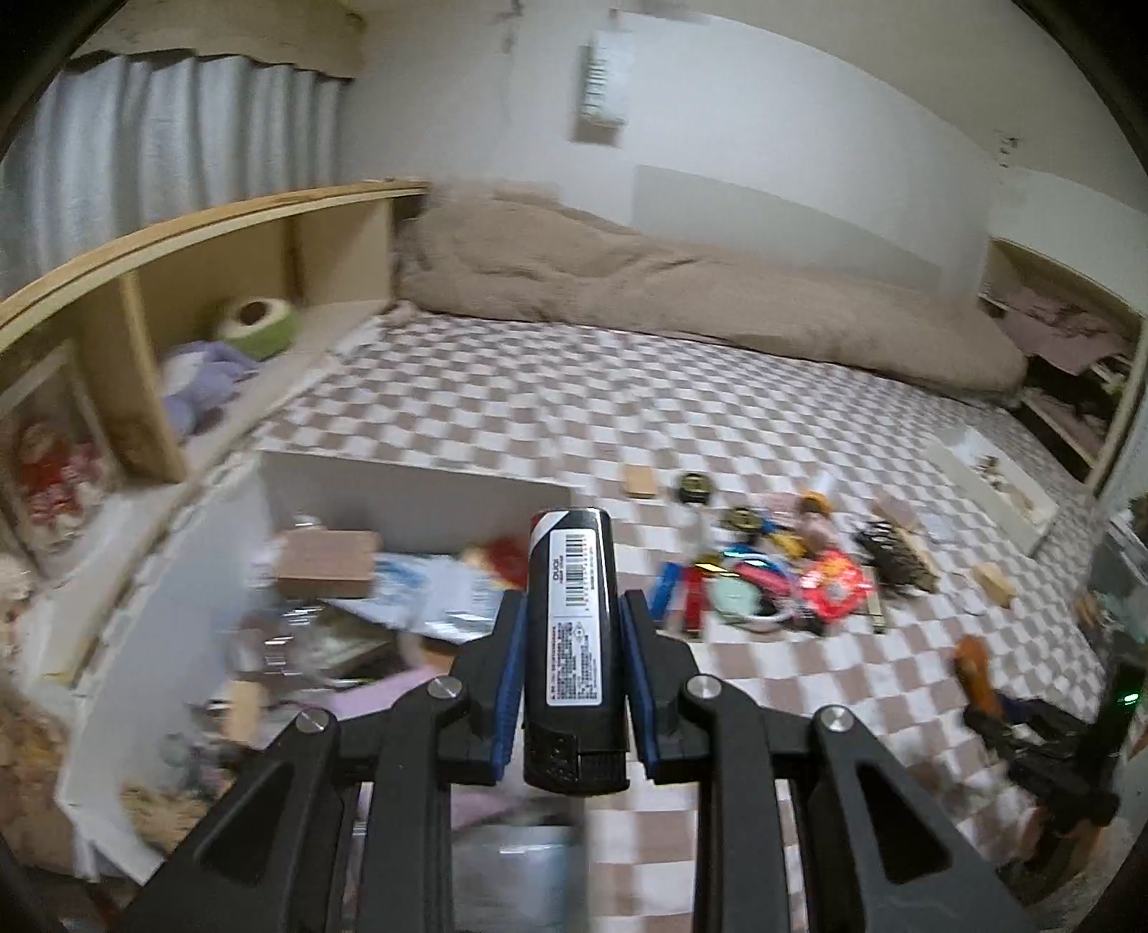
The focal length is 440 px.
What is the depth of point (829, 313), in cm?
89.3
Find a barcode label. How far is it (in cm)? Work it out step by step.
Position in the image: (572, 639)
Edge pixels: (549, 617), (598, 617)
Size in the image = 598 - 549 = 49 px
Physical size ≈ 1.2 cm
Depth = focal length × physical size / size in the image = 440 × 1.2 / 49 = 10.8 cm
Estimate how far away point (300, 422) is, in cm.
50.8
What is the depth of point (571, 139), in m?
0.92
